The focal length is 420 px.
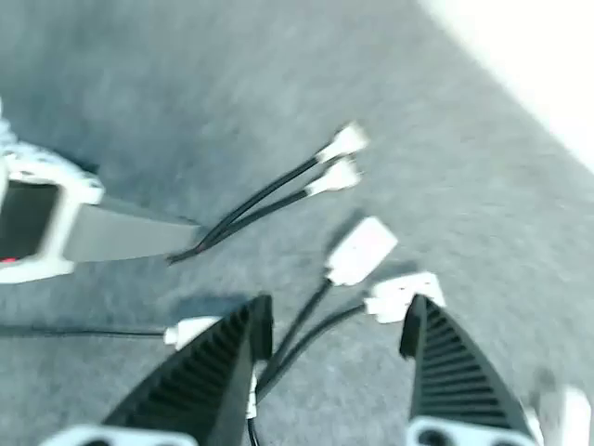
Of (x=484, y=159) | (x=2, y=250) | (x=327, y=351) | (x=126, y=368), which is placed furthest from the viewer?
(x=484, y=159)

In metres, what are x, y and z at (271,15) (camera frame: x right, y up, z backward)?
(-0.033, 0.185, -0.374)

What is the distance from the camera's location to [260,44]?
14.31 inches

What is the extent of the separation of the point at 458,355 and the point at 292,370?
0.207m

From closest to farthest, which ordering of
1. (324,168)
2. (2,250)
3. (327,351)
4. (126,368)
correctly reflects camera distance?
(2,250) < (126,368) < (327,351) < (324,168)

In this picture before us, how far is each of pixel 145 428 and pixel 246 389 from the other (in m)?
0.035

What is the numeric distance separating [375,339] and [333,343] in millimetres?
32

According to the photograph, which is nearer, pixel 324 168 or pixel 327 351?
pixel 327 351

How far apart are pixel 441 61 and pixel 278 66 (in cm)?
16.7

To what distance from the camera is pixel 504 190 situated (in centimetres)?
38.1

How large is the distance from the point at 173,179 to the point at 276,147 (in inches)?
3.32

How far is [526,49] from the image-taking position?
0.407 m

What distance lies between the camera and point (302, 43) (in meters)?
0.372

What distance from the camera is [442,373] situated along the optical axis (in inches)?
3.65

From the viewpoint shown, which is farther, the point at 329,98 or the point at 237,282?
the point at 329,98

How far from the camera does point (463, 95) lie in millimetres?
407

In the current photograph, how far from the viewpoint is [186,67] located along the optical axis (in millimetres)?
340

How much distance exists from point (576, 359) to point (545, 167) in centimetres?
17.6

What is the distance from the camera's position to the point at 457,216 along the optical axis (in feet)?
1.183

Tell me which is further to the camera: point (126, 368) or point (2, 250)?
point (126, 368)

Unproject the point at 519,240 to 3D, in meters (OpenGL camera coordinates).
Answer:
(0.184, -0.015, -0.368)

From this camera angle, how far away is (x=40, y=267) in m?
0.169

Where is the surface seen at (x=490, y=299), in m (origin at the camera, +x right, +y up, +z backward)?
(0.148, -0.062, -0.343)
